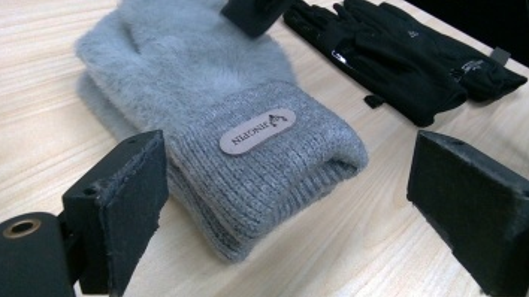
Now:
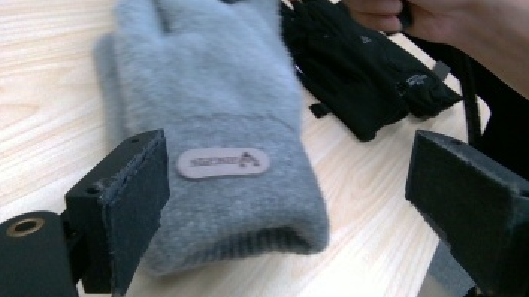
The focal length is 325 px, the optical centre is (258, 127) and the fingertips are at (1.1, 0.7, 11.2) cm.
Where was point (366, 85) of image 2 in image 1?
[419, 75]
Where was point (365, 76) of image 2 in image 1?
[416, 67]
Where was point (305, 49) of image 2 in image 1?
[354, 48]
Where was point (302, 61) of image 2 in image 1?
[352, 59]
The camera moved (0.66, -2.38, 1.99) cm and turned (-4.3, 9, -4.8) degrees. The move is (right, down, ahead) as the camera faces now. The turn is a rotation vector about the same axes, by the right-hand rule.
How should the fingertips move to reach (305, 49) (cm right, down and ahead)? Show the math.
In image 1: (354, 48)
Lens distortion: small
Corrected for the turn = (354, 48) rotated by (4.3, -9, 4.8) degrees = (309, 31)
Shift in y = 31 - 49 = -18 px
Pixels from centre = 31 - 127 = -96 px
Depth = (focal length * move down - pixels from centre * move ahead) / shift = (325 * (-2.38) - (-96) * 1.99) / (-18) = (-773.5 - (-191.04)) / (-18) = -582.46 / (-18) = 32.4 cm
Right of the camera = (x - centre x) * depth / focal length = (305 - 258) * 32.4 / 325 = 4.7 cm
Down from the camera = (y - centre y) * depth / focal length = (49 - 127) * 32.4 / 325 = -7.8 cm
Offset = (right, down, depth) - fingertips = (4.7, -7.8, 32.4) - (1.1, 0.7, 11.2) = (3.6, -8.5, 21.2) cm
Between the fingers? no
